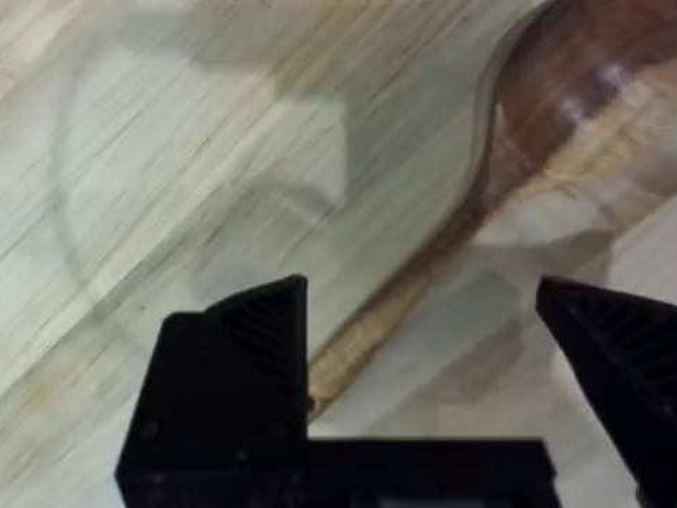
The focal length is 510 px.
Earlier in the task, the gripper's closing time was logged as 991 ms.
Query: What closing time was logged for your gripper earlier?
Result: It was 991 ms.
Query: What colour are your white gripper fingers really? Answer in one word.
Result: Black
Query: how far apart the spoon near (564, 98) and the surface at (426, 126)
(in inches)
Result: ~2.2 inches.
Query: Distance from camera: which is greater, the surface at (357, 387) or the spoon near (564, 98)?
Result: The surface at (357, 387).
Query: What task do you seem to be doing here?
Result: I seem to be reaching to pick up a long-handled utensil from a surface.
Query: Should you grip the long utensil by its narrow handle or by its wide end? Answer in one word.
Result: Handle
